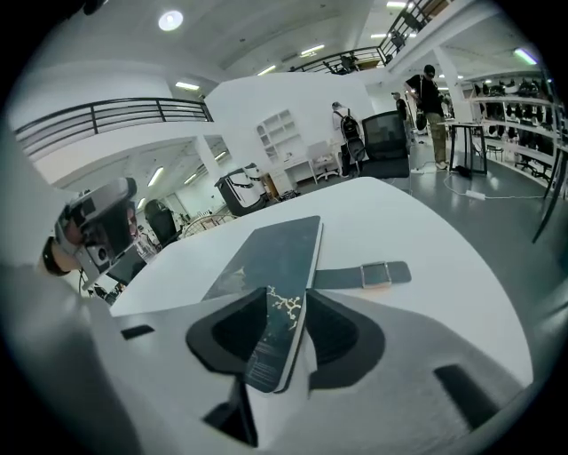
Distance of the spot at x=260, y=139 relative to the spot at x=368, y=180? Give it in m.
The estimated distance from the spot at x=260, y=139 to the spot at x=368, y=180 is 3.61 metres.
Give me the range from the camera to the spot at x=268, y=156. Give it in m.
From the viewpoint of this photo, the spot at x=268, y=156 is 3.33 metres away.
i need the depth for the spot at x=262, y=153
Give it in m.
From the look of it, the spot at x=262, y=153 is 3.35 metres from the camera.
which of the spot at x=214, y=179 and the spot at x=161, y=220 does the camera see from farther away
Comparing the spot at x=214, y=179 with the spot at x=161, y=220, the object at greater depth is the spot at x=214, y=179.
